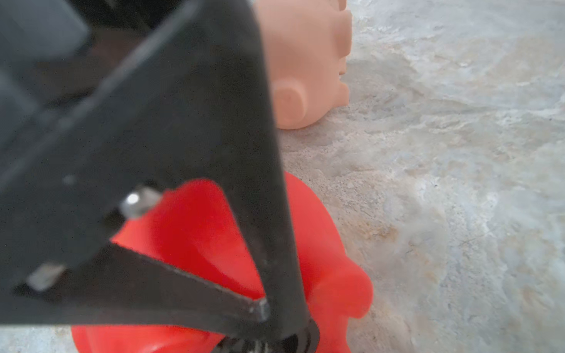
The camera sees the spot at column 435, row 322 at a depth of 15.4 centimeters.
Taking depth into account, the spot at column 366, row 337 and the spot at column 483, row 67 are 28.3 centimeters apart.
From the spot at column 324, row 26 to the spot at column 378, row 221 it is 14.3 centimeters.
Comparing the spot at column 267, row 340 and the spot at column 366, row 337, the more distant object is the spot at column 366, row 337.
The camera's distance to the spot at column 483, row 67 comes out to 29.2 centimeters.
The spot at column 324, row 26 sits 20.6 centimeters from the camera.
Straight-line distance, the spot at column 500, row 110 to the spot at column 435, row 322: 19.5 centimeters.
Ranking the spot at column 378, row 221 and the spot at column 500, row 110 by depth, the farther comes out as the spot at column 500, row 110.
